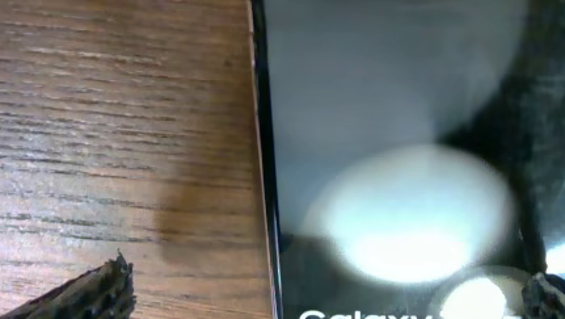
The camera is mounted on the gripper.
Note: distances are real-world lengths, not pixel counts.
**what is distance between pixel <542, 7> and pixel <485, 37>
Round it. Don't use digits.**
One centimetre

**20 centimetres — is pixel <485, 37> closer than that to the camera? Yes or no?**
Yes

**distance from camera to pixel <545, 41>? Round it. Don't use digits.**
Seven centimetres

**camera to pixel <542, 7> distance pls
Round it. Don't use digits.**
Seven centimetres

